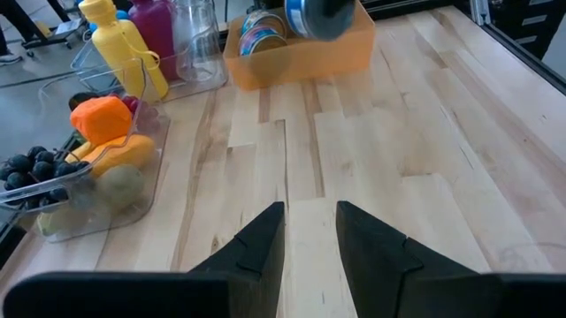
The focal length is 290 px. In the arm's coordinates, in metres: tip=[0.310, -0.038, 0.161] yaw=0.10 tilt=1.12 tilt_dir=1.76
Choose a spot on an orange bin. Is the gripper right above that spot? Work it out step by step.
Orange bin: at (311, 58)
Going straight down, the gripper lands: below the picture
Gap right in the picture ≈ 0.006 m
Gap up in the picture ≈ 0.389 m
Picture right, in the arm's axes = (cos(yaw), sin(yaw)) = (cos(0.10), sin(0.10)) = (0.995, 0.100)
Picture up, in the arm's axes = (-sin(yaw), cos(yaw)) = (-0.100, 0.995)
Move = gap right * picture right + gap up * picture up = 0.006 * (0.995, 0.100) + 0.389 * (-0.100, 0.995) = (-0.033, 0.388) m
Target = tip + move = (0.310, -0.038) + (-0.033, 0.388) = (0.277, 0.350) m
Length of the move = sqrt((-0.033)^2 + 0.388^2) = 0.389 m
Lined up (within 0.02 m)? 0.389 >= 0.02, so no
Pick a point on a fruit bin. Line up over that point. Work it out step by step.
Fruit bin: at (109, 188)
Going straight down, the gripper lands: below the picture
Gap right in the picture ≈ -0.247 m
Gap up in the picture ≈ 0.145 m
Picture right, in the arm's axes = (cos(yaw), sin(yaw)) = (cos(0.10), sin(0.10)) = (0.995, 0.100)
Picture up, in the arm's axes = (-sin(yaw), cos(yaw)) = (-0.100, 0.995)
Move = gap right * picture right + gap up * picture up = -0.247 * (0.995, 0.100) + 0.145 * (-0.100, 0.995) = (-0.260, 0.120) m
Target = tip + move = (0.310, -0.038) + (-0.260, 0.120) = (0.050, 0.082) m
Length of the move = sqrt((-0.260)^2 + 0.120^2) = 0.286 m
Lined up before the move (within 0.02 m)? 0.286 >= 0.02, so no
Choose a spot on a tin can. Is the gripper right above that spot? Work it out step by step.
Tin can: at (260, 39)
Going straight down, the gripper lands: below the picture
Gap right in the picture ≈ -0.072 m
Gap up in the picture ≈ 0.404 m
Picture right, in the arm's axes = (cos(yaw), sin(yaw)) = (cos(0.10), sin(0.10)) = (0.995, 0.100)
Picture up, in the arm's axes = (-sin(yaw), cos(yaw)) = (-0.100, 0.995)
Move = gap right * picture right + gap up * picture up = -0.072 * (0.995, 0.100) + 0.404 * (-0.100, 0.995) = (-0.112, 0.395) m
Target = tip + move = (0.310, -0.038) + (-0.112, 0.395) = (0.198, 0.357) m
Length of the move = sqrt((-0.112)^2 + 0.395^2) = 0.411 m
Lined up (within 0.02 m)? 0.411 >= 0.02, so no
